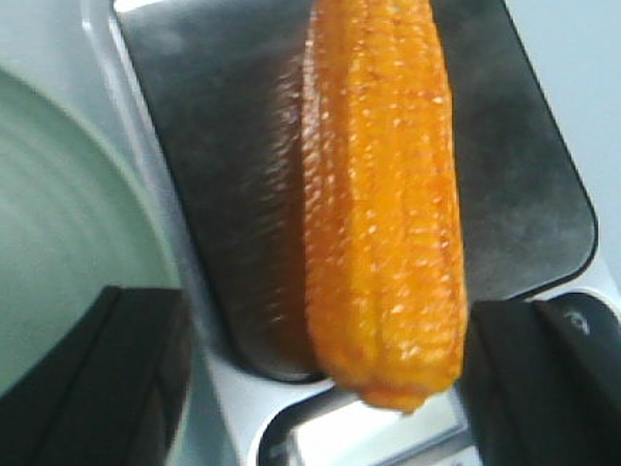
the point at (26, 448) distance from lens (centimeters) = 8.0
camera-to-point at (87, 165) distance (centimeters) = 21.2
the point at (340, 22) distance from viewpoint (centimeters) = 19.1
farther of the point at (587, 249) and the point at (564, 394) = point at (587, 249)
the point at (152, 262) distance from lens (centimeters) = 20.8
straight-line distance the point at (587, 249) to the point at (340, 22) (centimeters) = 11.9
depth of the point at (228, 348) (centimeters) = 20.8
